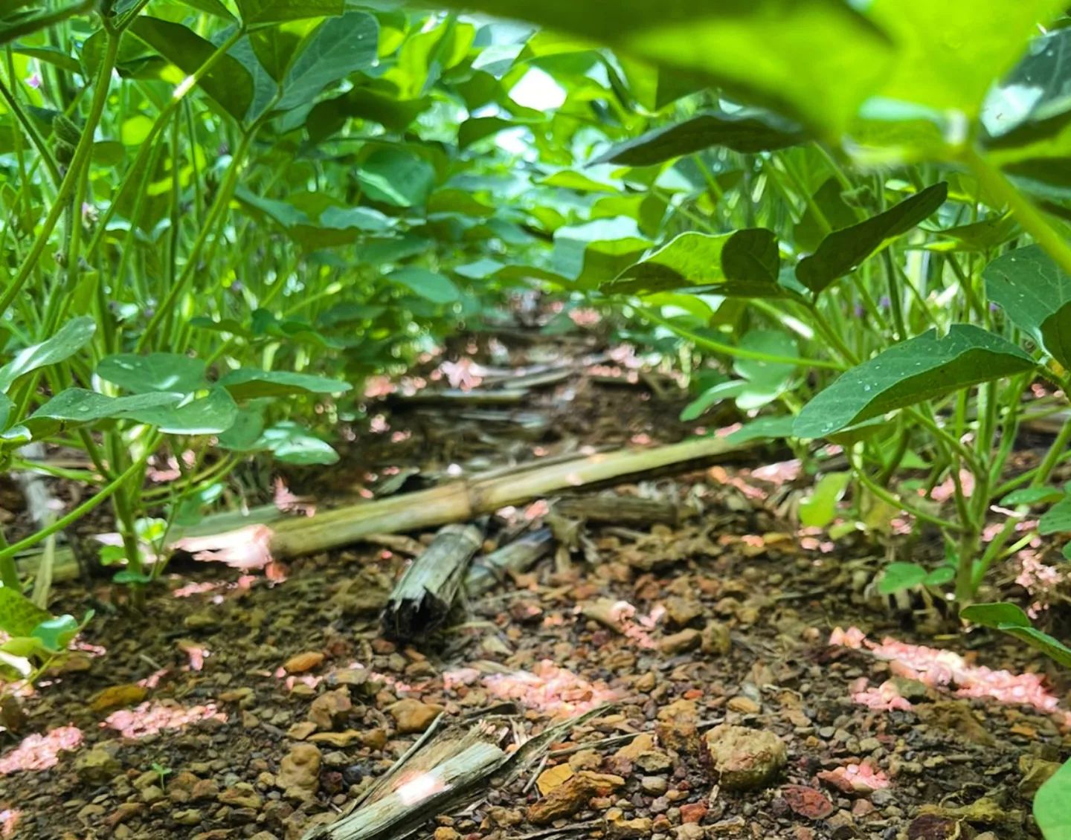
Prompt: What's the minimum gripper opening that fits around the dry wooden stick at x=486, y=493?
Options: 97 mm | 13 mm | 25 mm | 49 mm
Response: 25 mm

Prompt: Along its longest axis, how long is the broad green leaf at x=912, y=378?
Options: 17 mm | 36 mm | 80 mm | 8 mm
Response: 80 mm

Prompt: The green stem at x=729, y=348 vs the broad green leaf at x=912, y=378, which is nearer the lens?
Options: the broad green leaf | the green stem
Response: the broad green leaf

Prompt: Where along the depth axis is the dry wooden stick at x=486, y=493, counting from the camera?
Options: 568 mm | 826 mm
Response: 826 mm

